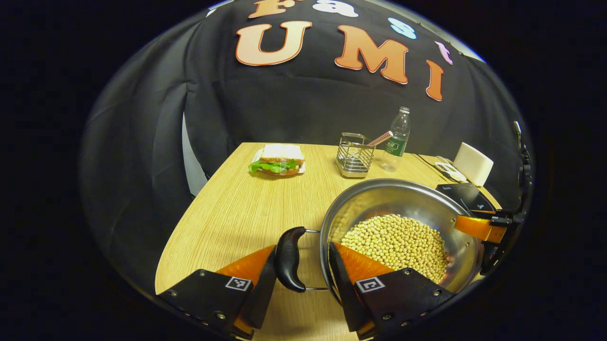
shallower of the sandwich seen at (278,159) and the steel pot seen at (393,199)	The steel pot
Euclidean the sandwich seen at (278,159)–the steel pot seen at (393,199)	263 millimetres
the point at (252,191) depth estimate	301 millimetres
viewer distance to the point at (279,173)	343 millimetres
the point at (280,137) depth value	672 millimetres
